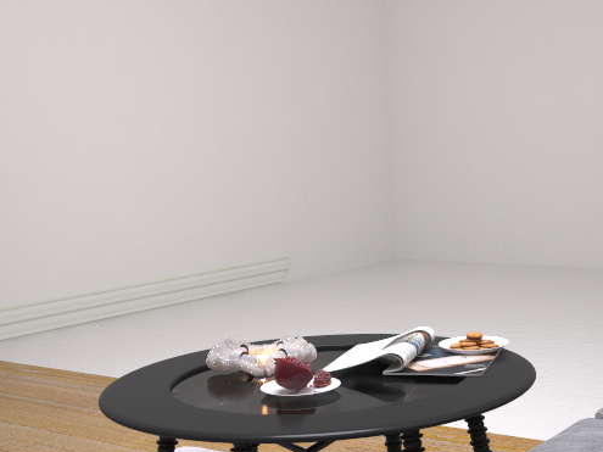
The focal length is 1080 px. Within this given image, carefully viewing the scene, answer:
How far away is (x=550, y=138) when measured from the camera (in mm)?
7225

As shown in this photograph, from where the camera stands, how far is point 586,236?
23.4 feet

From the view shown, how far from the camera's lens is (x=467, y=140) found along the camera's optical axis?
7.67 metres

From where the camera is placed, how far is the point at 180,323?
5.88m

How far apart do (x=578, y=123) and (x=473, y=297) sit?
1.68 metres

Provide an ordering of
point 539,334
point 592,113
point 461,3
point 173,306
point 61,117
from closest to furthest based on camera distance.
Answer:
1. point 539,334
2. point 61,117
3. point 173,306
4. point 592,113
5. point 461,3

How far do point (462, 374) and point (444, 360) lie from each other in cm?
15

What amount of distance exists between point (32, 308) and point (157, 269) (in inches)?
34.3

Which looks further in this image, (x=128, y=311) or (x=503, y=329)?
(x=128, y=311)

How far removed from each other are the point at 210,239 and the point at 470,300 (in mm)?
1675

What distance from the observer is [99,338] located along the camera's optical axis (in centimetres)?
560

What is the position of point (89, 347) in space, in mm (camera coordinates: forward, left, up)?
(5354, 1001, -578)

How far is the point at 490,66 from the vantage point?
7.48m

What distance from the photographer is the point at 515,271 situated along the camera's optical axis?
23.5 feet

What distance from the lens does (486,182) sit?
24.9 ft

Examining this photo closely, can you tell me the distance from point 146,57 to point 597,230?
123 inches

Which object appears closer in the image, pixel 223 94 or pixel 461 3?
pixel 223 94

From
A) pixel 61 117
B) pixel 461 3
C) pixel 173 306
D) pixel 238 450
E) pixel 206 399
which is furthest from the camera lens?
pixel 461 3

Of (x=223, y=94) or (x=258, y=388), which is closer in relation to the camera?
(x=258, y=388)

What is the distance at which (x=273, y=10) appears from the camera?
709 cm

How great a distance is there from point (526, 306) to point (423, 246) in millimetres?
2289

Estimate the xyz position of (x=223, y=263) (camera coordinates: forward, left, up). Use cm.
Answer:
(681, 47, -23)

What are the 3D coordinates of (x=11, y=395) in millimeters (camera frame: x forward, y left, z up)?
(4404, 1116, -654)
